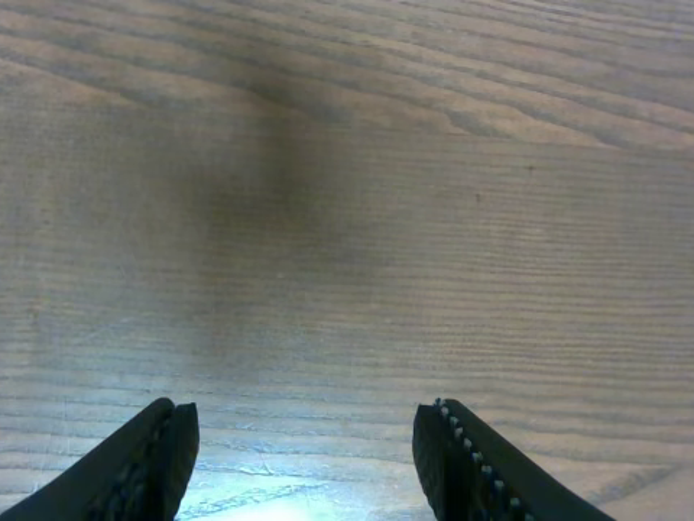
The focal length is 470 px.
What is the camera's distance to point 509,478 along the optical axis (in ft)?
0.223

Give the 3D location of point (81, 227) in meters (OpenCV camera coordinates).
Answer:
(-0.124, -0.015, 0.210)

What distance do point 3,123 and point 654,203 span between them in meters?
0.354

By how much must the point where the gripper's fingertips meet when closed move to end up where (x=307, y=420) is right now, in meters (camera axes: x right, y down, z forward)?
(-0.011, 0.042, 0.127)

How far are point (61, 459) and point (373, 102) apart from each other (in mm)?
230

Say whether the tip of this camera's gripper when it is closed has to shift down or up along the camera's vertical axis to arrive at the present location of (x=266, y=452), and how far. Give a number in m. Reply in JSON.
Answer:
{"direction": "down", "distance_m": 0.055}

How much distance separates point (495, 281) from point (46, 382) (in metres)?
0.224

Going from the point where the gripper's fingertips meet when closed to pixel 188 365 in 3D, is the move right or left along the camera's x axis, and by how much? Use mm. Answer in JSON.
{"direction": "left", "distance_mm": 65}

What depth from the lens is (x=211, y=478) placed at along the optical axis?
20.7 centimetres

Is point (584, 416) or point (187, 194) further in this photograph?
point (584, 416)

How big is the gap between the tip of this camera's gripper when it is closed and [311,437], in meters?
0.136

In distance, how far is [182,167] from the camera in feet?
0.740

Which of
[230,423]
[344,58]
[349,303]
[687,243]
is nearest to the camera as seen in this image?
[230,423]

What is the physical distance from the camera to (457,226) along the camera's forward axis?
0.843ft

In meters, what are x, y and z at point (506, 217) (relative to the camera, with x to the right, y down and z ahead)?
(0.087, -0.023, 0.265)

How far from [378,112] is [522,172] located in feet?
0.291

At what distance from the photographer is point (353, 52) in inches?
10.18

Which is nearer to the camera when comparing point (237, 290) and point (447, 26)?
point (237, 290)

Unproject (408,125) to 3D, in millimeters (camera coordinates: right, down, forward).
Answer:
(33, -74, 260)

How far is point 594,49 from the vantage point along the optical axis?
0.299 metres

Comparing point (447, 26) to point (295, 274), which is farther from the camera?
point (447, 26)

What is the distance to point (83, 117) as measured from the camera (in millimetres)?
217

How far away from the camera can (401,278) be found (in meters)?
0.245

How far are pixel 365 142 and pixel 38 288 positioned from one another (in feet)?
0.573

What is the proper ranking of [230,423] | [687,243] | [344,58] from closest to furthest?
[230,423], [344,58], [687,243]

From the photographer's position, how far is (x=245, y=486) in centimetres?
21.0

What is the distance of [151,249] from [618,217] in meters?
0.258
